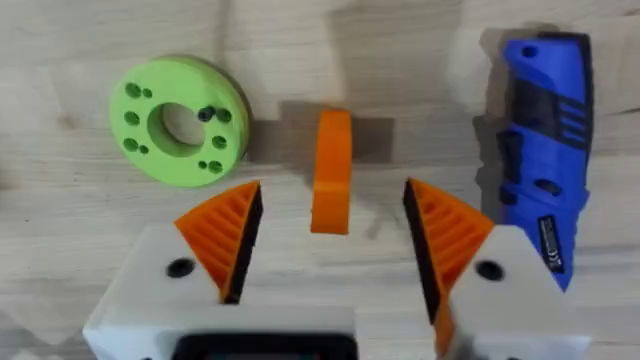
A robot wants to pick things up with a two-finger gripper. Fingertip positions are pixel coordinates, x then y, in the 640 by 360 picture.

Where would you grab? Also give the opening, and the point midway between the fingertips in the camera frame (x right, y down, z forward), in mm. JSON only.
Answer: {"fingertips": [[123, 56], [182, 117]], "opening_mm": 51, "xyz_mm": [-113, -58, 243]}

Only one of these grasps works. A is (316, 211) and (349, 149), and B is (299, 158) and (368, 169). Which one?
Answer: B

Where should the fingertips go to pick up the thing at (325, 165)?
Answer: [[295, 169], [369, 176]]

